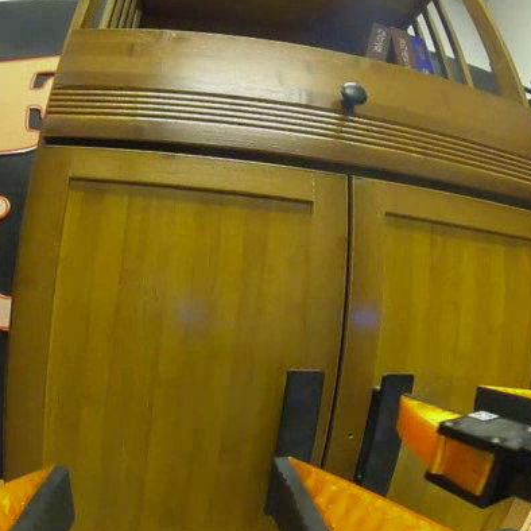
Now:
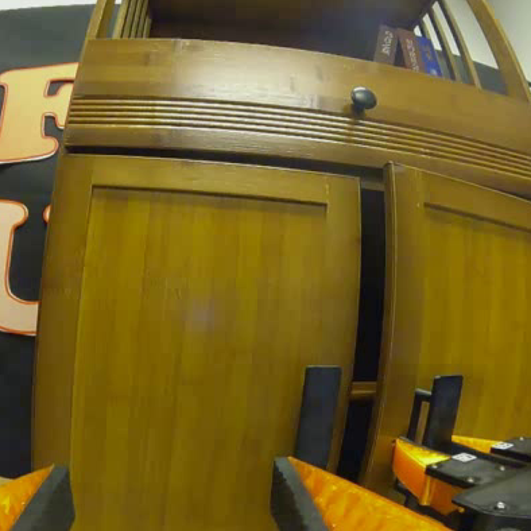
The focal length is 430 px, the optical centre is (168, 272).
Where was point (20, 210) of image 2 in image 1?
[2, 204]
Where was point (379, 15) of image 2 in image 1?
[373, 13]
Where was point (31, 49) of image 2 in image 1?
[19, 41]
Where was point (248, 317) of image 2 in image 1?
[228, 317]
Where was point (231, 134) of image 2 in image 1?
[215, 127]
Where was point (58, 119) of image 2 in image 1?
[41, 110]
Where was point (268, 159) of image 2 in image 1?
[254, 154]
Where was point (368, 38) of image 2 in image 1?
[361, 35]
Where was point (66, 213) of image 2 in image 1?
[41, 206]
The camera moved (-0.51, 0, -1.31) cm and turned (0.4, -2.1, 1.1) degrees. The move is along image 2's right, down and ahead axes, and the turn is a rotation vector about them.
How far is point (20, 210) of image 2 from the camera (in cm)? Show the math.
Match in image 1: (2, 204)
Lens distortion: too large to triangulate
Estimated depth ~ 91.0 cm
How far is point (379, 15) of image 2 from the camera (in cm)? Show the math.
Match in image 1: (373, 13)
Lens distortion: too large to triangulate
Estimated depth ~ 66.5 cm
